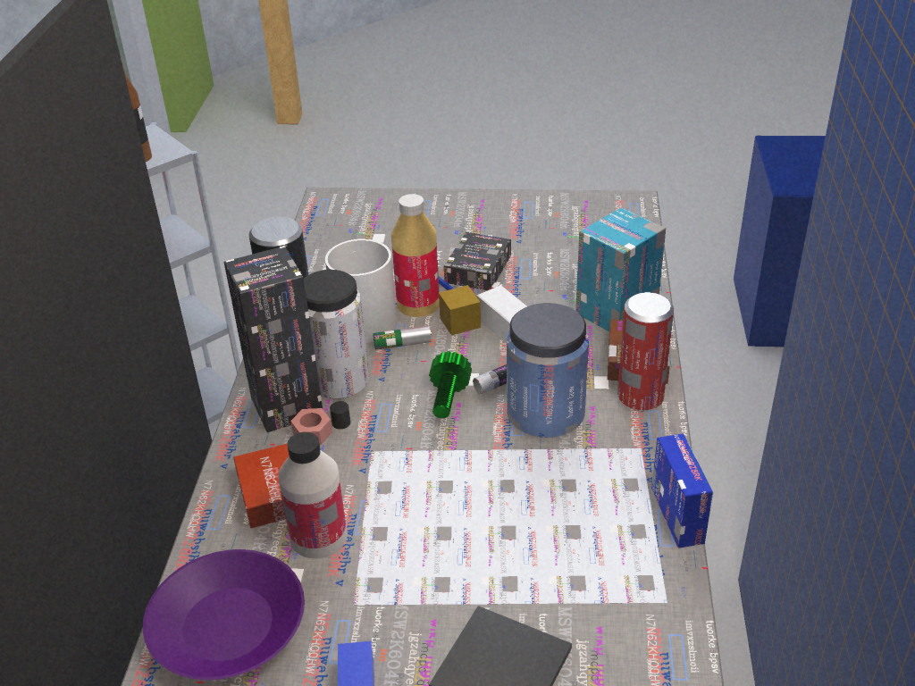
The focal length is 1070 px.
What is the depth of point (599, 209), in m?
1.573
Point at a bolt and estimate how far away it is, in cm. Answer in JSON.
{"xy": [449, 380], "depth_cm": 122.7}
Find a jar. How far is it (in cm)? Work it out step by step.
Position in the image: (337, 332)
Edges: (329, 270), (348, 397)
Apparent size = sqrt((348 - 329)^2 + (397 - 270)^2) = 128 px
True size: about 15.1 cm
Distance from the camera = focal length * true size / apparent size = 1070 * 15.1 / 128 = 126.2 cm
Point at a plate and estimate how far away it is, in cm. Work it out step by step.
Position in the image: (223, 614)
Edges: (145, 640), (302, 588)
Apparent size = sqrt((302 - 145)^2 + (640 - 588)^2) = 165 px
True size: about 14.7 cm
Distance from the camera = focal length * true size / apparent size = 1070 * 14.7 / 165 = 95.3 cm
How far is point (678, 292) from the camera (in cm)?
293.5
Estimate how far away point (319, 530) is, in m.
1.044
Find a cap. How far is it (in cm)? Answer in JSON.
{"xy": [339, 414], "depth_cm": 120.3}
